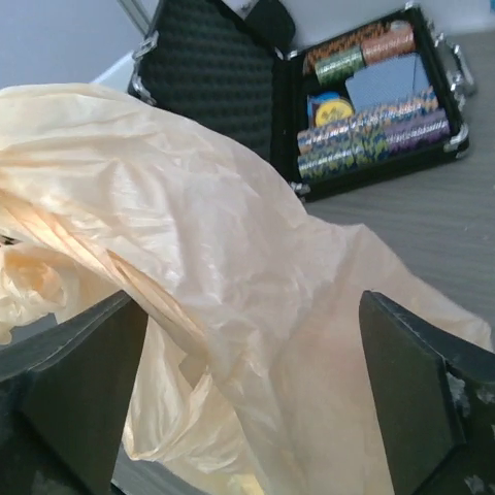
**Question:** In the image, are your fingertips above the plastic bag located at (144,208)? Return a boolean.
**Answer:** false

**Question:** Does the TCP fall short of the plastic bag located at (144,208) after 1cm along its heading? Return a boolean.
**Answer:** true

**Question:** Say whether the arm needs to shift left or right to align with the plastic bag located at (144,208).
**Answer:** left

